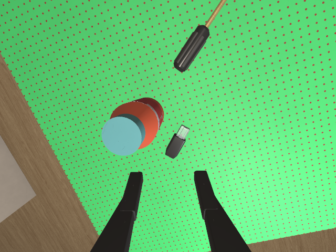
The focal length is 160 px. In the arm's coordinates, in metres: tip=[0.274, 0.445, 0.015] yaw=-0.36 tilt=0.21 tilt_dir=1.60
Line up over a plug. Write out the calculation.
Plug: at (177, 142)
Spot straight below the gripper: (172, 143)
Error right in the image: about 0.006 m
Error up in the image: about 0.001 m
Image right, in the arm's axes = (cos(yaw), sin(yaw)) = (cos(-0.36), sin(-0.36)) = (0.936, -0.352)
Image up, in the arm's axes = (-sin(yaw), cos(yaw)) = (0.352, 0.936)
Move = error right * image right + error up * image up = 0.006 * (0.936, -0.352) + 0.001 * (0.352, 0.936) = (0.006, -0.001) m
New position = tip + move = (0.274, 0.445) + (0.006, -0.001) = (0.280, 0.444) m
Distance to move = sqrt(0.006^2 + (-0.001)^2) = 0.006 m
Lined up before the move (within 0.02 m)? 0.006 < 0.02, so yes
